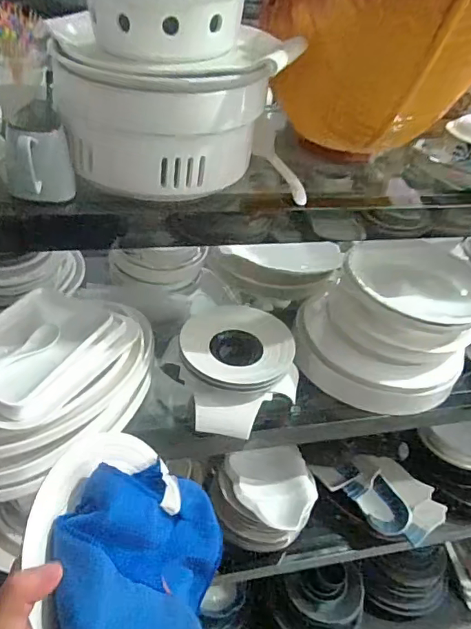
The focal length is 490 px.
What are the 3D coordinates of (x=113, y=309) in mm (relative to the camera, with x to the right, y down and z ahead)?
(-212, -2, 830)

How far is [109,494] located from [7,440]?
0.36m

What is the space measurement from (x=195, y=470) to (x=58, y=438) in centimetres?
39.9

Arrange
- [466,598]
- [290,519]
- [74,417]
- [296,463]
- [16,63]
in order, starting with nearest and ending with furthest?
[74,417]
[16,63]
[290,519]
[296,463]
[466,598]

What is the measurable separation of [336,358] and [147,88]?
0.56m

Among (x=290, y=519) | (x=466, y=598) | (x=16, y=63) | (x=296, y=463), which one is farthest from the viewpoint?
(x=466, y=598)

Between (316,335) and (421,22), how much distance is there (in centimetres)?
49.8

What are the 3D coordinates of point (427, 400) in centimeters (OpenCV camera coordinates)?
(36.1, 17.2, 94.7)

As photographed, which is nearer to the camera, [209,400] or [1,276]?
[209,400]

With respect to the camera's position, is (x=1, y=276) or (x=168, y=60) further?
(x=1, y=276)

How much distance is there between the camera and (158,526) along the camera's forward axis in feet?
1.30

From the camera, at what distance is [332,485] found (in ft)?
3.60

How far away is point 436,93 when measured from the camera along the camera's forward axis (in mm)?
700

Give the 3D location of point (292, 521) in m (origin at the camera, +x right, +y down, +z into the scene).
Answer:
(0.109, 0.403, 0.897)

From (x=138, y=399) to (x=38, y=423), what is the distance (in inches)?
8.04

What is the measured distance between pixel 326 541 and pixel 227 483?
0.33 meters

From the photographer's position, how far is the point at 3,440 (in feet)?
2.10

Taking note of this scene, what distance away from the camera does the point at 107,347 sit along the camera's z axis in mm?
764

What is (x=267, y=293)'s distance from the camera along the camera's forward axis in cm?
118.5

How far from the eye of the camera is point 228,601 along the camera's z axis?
4.001 ft

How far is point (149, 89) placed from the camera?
1.864ft

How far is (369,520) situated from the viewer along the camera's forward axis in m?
1.07

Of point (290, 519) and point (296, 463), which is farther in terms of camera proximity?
point (296, 463)
